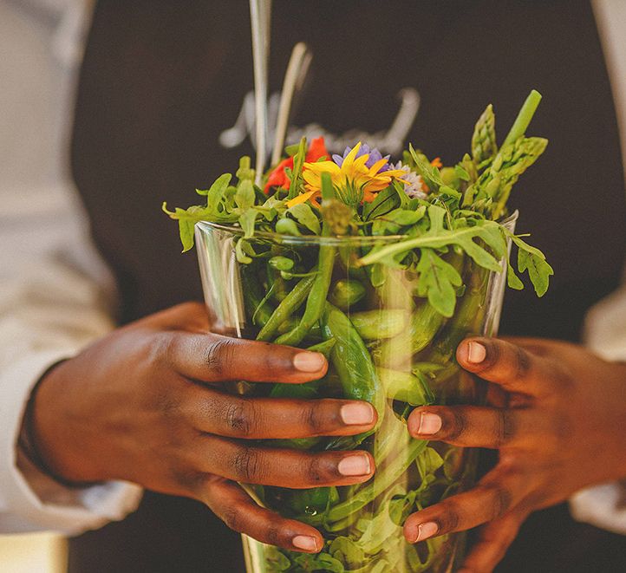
Question: Estimate the actual length of the pea pod at (352, 360).
Answer: 0.063 meters.

Question: How wide is the pea pod at (352, 360) from the gripper's point of view?
Answer: 0.018 meters.

Question: Looking at the picture, what's the actual width of the glass cup?
Answer: 0.175 meters.

